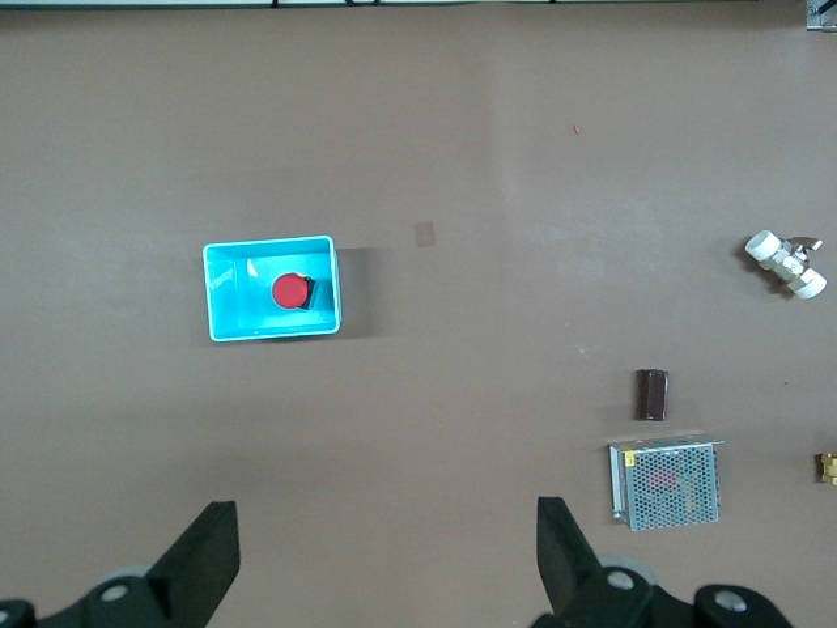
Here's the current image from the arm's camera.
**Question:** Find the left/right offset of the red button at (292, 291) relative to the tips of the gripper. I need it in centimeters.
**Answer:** 13.2 cm to the left

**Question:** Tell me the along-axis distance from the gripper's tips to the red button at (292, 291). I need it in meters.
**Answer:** 0.393 m

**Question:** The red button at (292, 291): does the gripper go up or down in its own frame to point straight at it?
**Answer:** up

